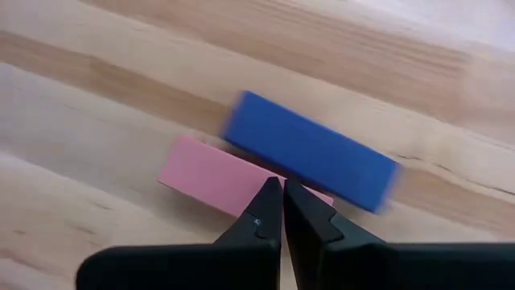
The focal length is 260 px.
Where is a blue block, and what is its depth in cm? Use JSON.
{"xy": [310, 151], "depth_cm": 10.5}
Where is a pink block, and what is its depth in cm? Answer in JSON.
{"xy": [211, 179], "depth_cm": 10.5}
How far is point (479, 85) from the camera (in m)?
0.119
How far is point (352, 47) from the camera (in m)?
0.121
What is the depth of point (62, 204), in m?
0.119
